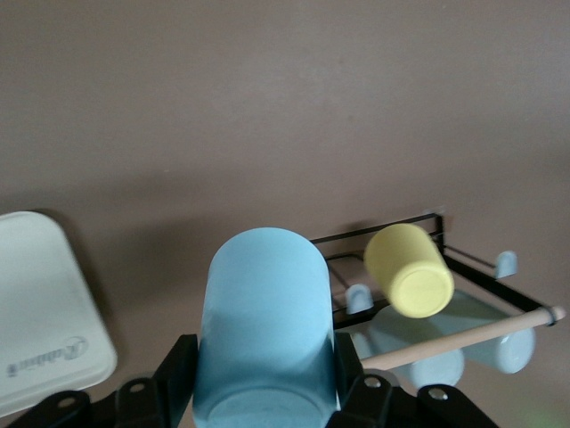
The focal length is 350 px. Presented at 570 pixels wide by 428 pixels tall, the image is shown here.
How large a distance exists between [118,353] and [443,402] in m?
0.429

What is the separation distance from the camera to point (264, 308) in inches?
5.51

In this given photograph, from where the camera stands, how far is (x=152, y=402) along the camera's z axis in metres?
0.102

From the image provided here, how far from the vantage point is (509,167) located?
49.1 centimetres

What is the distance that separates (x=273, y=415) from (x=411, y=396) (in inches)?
1.83

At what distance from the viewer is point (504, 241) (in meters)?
0.518

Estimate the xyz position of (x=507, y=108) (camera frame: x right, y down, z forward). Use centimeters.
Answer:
(30.1, -15.0, 46.9)

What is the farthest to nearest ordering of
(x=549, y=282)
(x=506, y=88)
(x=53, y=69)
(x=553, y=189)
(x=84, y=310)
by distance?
(x=549, y=282), (x=553, y=189), (x=506, y=88), (x=84, y=310), (x=53, y=69)

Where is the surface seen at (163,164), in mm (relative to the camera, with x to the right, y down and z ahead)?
(-140, -60, 388)

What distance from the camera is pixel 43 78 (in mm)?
345

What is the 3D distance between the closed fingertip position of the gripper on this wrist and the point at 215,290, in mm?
37

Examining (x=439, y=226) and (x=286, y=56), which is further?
(x=439, y=226)

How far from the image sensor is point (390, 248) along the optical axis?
1.154 ft

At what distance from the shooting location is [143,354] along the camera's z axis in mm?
431

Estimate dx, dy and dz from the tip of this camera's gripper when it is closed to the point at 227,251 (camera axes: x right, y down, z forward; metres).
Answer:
(-0.020, -0.045, 0.013)

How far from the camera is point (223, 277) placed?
163 mm

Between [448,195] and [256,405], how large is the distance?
17.40 inches

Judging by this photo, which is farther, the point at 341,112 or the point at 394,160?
the point at 394,160

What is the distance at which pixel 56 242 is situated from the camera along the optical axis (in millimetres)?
378

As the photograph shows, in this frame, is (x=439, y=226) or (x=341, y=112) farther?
(x=439, y=226)

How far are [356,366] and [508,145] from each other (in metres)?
0.484

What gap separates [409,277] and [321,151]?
18.9 centimetres

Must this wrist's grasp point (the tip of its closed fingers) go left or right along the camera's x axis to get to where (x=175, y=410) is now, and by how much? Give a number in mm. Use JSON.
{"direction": "left", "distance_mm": 30}

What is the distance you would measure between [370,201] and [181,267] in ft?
0.833

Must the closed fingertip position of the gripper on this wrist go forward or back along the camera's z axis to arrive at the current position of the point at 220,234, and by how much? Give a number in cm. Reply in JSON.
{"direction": "forward", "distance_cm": 25.6}

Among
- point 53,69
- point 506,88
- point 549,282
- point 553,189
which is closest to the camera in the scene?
point 53,69

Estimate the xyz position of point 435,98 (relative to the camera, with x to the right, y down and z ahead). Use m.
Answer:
(0.191, -0.154, 0.443)
